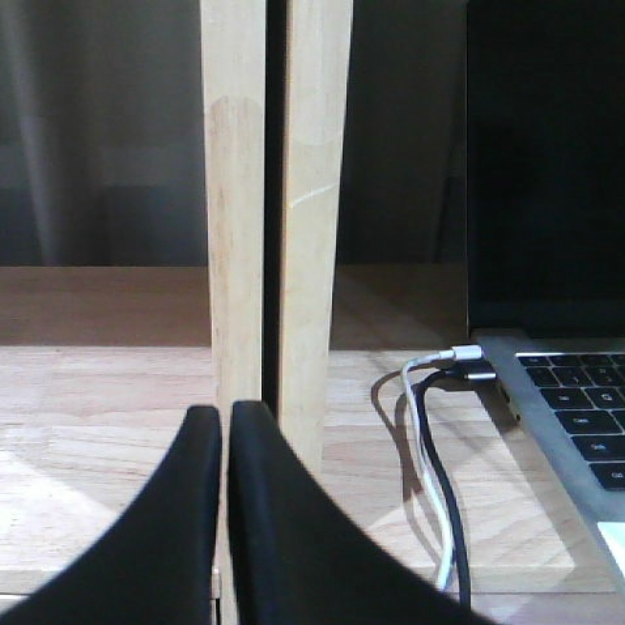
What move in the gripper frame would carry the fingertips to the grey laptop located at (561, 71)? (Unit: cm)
21.2 right / 4.8 up / 32.0 forward
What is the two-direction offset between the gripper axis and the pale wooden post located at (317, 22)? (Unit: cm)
2.7 right / 7.4 up
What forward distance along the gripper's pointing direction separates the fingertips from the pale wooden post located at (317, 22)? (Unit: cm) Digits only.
9.5
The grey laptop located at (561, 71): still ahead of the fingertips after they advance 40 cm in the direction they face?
No
